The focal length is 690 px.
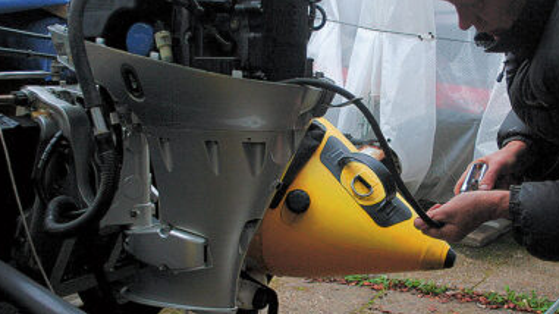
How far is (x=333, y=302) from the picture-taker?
350cm

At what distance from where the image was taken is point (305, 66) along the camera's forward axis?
2.00 meters

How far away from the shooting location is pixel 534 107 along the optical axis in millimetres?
1542

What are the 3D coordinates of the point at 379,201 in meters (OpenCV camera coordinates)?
(0.30, 0.13, 2.04)

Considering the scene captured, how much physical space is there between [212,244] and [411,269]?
2.08 feet

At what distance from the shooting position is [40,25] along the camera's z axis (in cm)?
313

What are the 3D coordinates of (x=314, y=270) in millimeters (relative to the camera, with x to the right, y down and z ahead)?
(112, 359, 2191)

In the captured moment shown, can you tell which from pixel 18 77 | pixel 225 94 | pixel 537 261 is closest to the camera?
pixel 225 94

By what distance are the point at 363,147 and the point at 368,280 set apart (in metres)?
1.63

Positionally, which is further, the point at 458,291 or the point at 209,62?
the point at 458,291

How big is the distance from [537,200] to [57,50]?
4.66 ft

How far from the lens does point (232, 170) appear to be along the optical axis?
188 centimetres

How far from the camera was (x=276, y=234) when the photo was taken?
2130 millimetres

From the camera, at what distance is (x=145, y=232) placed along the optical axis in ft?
6.58

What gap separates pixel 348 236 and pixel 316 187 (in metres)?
0.18

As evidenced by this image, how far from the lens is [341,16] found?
16.0ft

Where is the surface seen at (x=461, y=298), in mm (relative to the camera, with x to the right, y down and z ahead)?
(957, 747, 3588)

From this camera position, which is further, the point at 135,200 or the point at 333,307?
the point at 333,307

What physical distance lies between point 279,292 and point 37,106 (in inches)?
74.5

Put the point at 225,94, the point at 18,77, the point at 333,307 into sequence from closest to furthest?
the point at 225,94 < the point at 18,77 < the point at 333,307

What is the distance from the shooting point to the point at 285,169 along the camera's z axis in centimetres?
198

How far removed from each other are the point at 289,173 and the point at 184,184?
348 mm

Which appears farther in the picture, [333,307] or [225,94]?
[333,307]
